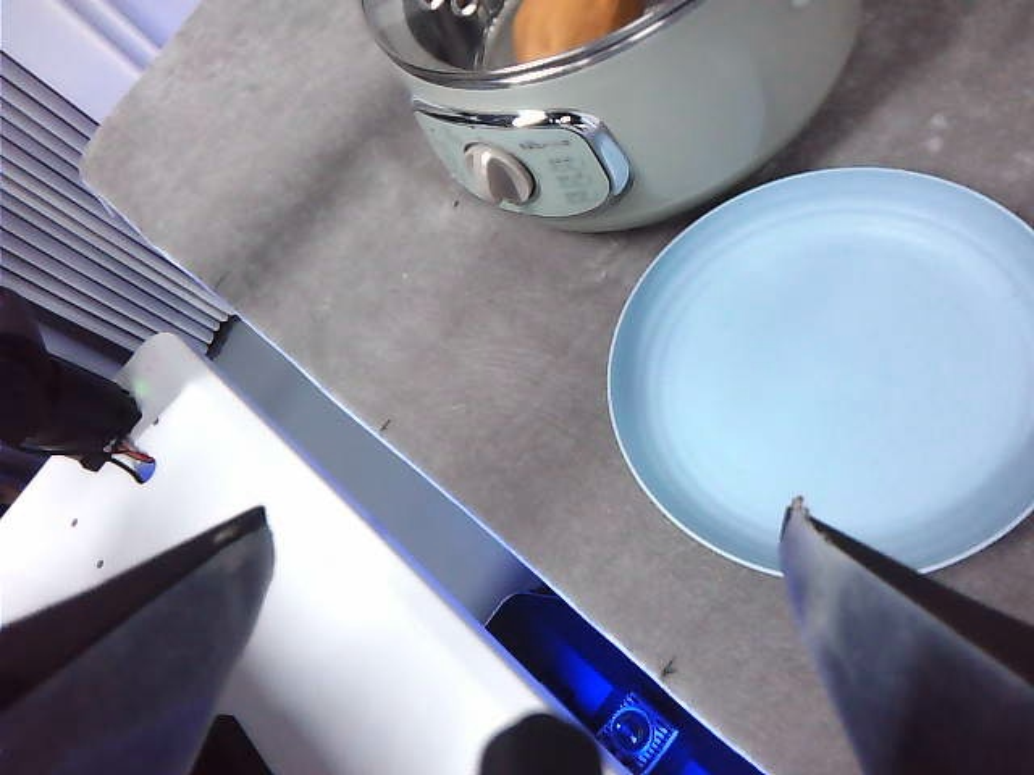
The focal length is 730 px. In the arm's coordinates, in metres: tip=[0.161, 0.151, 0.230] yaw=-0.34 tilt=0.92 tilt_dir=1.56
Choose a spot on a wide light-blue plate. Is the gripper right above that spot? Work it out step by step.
Wide light-blue plate: at (824, 346)
Where the gripper would land: (718, 667)
Error right in the image ≈ 0.067 m
Error up in the image ≈ 0.140 m
Image right, in the arm's axes = (cos(yaw), sin(yaw)) = (cos(-0.34), sin(-0.34)) = (0.943, -0.333)
Image up, in the arm's axes = (-sin(yaw), cos(yaw)) = (0.333, 0.943)
Move = error right * image right + error up * image up = 0.067 * (0.943, -0.333) + 0.140 * (0.333, 0.943) = (0.110, 0.110) m
Target = tip + move = (0.161, 0.151) + (0.110, 0.110) = (0.271, 0.261) m
Distance to move = sqrt(0.110^2 + 0.110^2) = 0.156 m
Lined up (within 0.02 m)? 0.156 >= 0.02, so no
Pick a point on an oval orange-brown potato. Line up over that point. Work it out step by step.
Oval orange-brown potato: at (551, 28)
Where the gripper would land: (718, 667)
Error right in the image ≈ -0.035 m
Error up in the image ≈ 0.295 m
Image right, in the arm's axes = (cos(yaw), sin(yaw)) = (cos(-0.34), sin(-0.34)) = (0.943, -0.333)
Image up, in the arm's axes = (-sin(yaw), cos(yaw)) = (0.333, 0.943)
Move = error right * image right + error up * image up = -0.035 * (0.943, -0.333) + 0.295 * (0.333, 0.943) = (0.065, 0.290) m
Target = tip + move = (0.161, 0.151) + (0.065, 0.290) = (0.226, 0.441) m
Distance to move = sqrt(0.065^2 + 0.290^2) = 0.297 m
Lined up already (within 0.02 m)? 0.297 >= 0.02, so no
